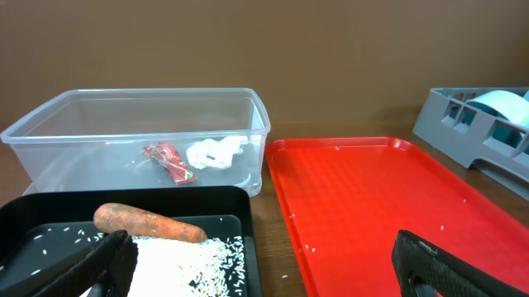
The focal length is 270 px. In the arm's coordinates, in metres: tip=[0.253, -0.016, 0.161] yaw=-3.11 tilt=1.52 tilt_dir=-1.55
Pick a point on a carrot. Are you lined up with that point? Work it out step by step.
Carrot: pixel (149, 223)
Spot straight below the gripper: below the picture
Error right in the picture ≈ -0.120 m
Error up in the picture ≈ 0.155 m
Picture right, in the arm's axes = (cos(yaw), sin(yaw)) = (cos(-3.11), sin(-3.11)) = (-1.000, -0.032)
Picture up, in the arm's axes = (-sin(yaw), cos(yaw)) = (0.032, -1.000)
Move = error right × picture right + error up × picture up = -0.120 × (-1.000, -0.032) + 0.155 × (0.032, -1.000) = (0.125, -0.151) m
New position = tip + move = (0.253, -0.016) + (0.125, -0.151) = (0.378, -0.167) m
Length of the move = √(0.125² + (-0.151)²) = 0.196 m
Lined up (within 0.02 m)? 0.196 ≥ 0.02, so no
